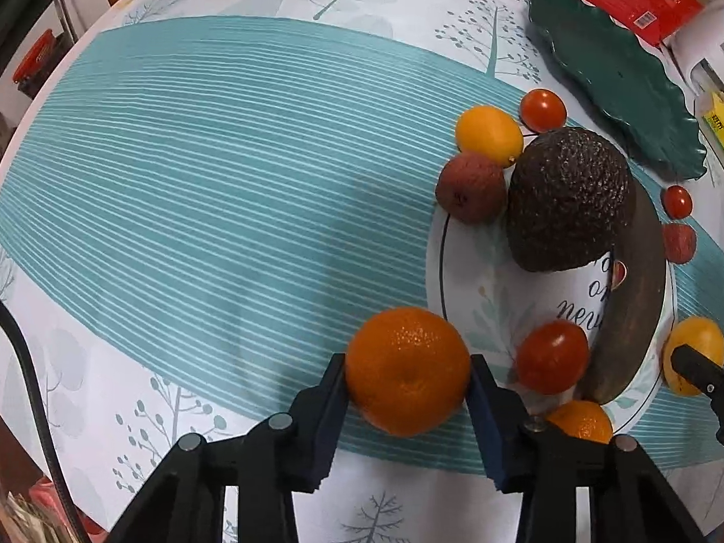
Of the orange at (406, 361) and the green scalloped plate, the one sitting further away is the green scalloped plate.
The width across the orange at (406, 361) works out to 1.7 in.
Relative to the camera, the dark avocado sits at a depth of 4.1 in.
